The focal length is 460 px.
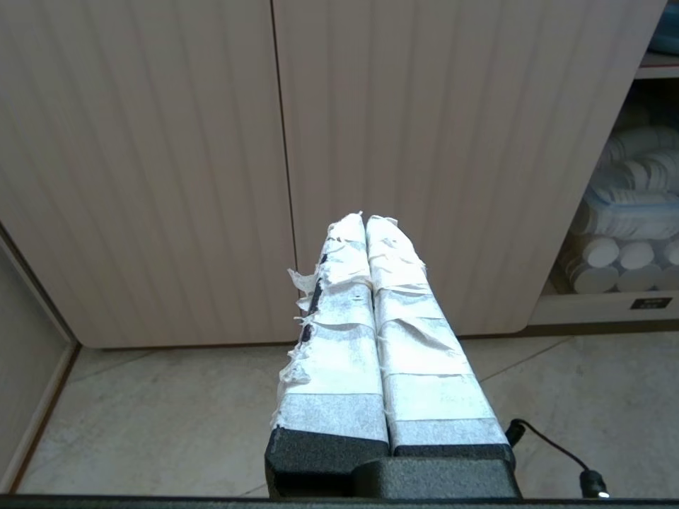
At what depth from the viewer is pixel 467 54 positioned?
518 mm

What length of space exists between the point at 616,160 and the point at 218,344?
2.789ft

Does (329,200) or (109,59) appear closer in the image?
(109,59)

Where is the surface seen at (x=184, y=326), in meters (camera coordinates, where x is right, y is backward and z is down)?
(-0.281, -0.825, 0.131)

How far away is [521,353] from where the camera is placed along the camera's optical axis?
0.902 metres

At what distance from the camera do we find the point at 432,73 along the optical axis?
53.0 cm

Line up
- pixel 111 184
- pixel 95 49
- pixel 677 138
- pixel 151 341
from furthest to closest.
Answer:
pixel 677 138 > pixel 151 341 > pixel 111 184 > pixel 95 49

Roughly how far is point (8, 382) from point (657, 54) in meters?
1.130

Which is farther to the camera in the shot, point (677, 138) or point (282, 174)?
point (677, 138)

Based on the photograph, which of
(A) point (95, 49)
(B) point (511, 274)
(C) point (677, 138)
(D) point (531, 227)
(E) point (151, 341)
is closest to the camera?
(A) point (95, 49)

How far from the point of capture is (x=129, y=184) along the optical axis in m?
0.612

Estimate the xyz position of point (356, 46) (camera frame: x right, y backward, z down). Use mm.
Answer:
(19, -505, -227)

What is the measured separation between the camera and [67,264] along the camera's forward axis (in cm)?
71.2

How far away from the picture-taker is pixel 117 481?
71.6 cm

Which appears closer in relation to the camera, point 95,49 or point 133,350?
point 95,49

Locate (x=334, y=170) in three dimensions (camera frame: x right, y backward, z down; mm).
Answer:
(-6, -610, -110)

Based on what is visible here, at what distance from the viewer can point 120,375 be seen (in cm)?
85.7

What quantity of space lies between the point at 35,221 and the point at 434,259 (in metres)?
0.603

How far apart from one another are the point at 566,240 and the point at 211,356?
71.9 centimetres

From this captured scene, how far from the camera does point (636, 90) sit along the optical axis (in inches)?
41.54

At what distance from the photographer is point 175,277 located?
734 millimetres

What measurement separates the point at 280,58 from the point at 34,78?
283 mm

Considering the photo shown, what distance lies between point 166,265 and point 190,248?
0.057 m
